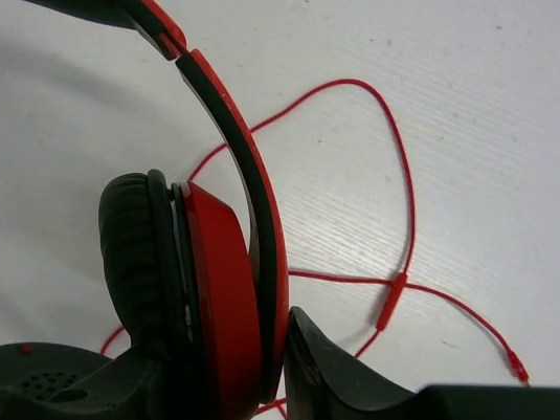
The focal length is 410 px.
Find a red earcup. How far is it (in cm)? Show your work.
Pixel: (226, 288)
Edges: (201, 317), (256, 311)
Size in the image = √((256 - 201)² + (317 - 311)²) = 55 px
Actual size ≈ 1.4 cm
Depth = focal length × actual size / size in the image = 410 × 1.4 / 55 = 10.4 cm
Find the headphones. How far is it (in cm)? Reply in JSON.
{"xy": [200, 301], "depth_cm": 10.1}
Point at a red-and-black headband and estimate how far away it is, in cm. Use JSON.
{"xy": [142, 15], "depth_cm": 11.0}
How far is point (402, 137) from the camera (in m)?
0.280
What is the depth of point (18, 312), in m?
0.292
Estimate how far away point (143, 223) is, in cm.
11.1
